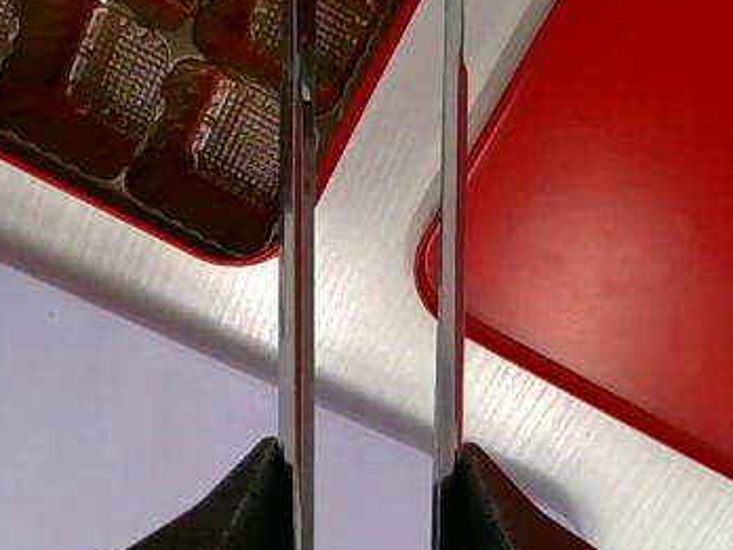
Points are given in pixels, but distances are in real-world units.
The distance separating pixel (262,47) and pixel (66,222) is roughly 9 cm.
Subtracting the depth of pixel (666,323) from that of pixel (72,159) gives -6 cm.
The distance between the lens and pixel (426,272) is 28 cm.
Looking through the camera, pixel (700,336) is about 28 cm away.
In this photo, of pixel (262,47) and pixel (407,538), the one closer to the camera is pixel (262,47).
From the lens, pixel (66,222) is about 28 cm away.
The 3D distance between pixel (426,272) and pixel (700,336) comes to 10 cm.
